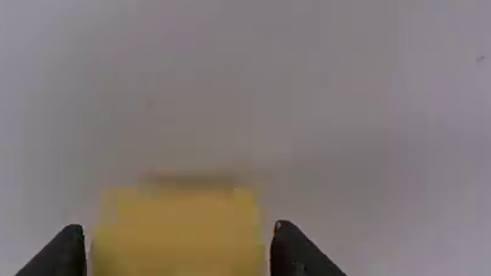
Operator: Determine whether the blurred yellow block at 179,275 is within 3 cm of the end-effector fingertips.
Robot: Yes.
